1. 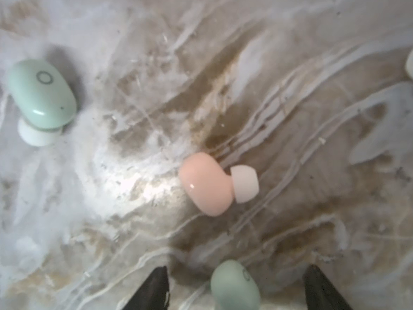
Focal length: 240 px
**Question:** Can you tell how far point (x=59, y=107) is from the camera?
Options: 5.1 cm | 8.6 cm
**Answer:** 8.6 cm

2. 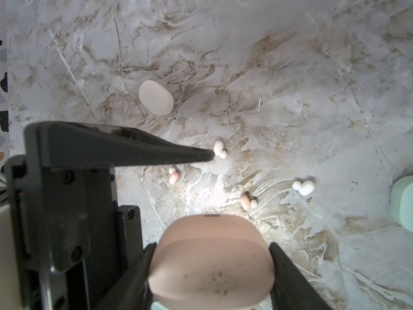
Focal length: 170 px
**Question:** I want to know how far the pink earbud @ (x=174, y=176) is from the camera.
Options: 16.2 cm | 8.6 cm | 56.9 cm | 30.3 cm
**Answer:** 30.3 cm

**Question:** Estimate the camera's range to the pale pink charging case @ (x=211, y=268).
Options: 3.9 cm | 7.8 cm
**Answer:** 7.8 cm

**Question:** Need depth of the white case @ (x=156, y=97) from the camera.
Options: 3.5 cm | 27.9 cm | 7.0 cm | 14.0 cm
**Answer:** 27.9 cm

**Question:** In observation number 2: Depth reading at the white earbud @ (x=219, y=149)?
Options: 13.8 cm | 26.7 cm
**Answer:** 26.7 cm

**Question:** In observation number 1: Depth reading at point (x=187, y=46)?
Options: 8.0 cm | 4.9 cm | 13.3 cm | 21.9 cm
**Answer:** 8.0 cm

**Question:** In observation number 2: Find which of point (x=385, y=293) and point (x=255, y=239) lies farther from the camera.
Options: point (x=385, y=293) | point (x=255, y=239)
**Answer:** point (x=385, y=293)

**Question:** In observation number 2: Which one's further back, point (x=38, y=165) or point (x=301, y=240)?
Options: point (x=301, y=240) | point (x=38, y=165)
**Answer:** point (x=301, y=240)

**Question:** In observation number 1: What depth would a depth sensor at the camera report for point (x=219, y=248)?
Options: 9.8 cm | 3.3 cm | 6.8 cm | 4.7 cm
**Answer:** 9.8 cm

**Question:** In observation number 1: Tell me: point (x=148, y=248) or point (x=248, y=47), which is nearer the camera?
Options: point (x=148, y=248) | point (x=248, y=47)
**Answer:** point (x=248, y=47)

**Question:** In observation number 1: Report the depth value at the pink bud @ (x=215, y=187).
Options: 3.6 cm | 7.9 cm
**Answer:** 7.9 cm

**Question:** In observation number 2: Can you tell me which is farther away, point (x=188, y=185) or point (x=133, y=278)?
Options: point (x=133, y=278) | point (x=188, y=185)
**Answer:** point (x=188, y=185)

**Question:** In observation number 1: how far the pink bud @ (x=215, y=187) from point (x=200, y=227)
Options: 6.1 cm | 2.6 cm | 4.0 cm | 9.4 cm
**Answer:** 2.6 cm

